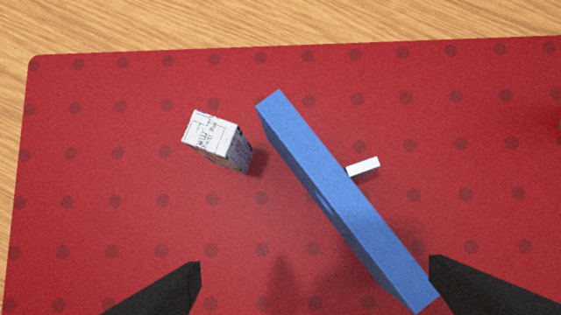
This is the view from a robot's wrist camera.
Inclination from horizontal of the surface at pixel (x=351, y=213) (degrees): 0
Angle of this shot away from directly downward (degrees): 10
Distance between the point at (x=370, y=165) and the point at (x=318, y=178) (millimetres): 65
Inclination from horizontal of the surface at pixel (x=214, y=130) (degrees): 0
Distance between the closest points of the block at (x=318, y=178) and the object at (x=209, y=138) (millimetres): 18
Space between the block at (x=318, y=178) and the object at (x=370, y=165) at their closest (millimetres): 8
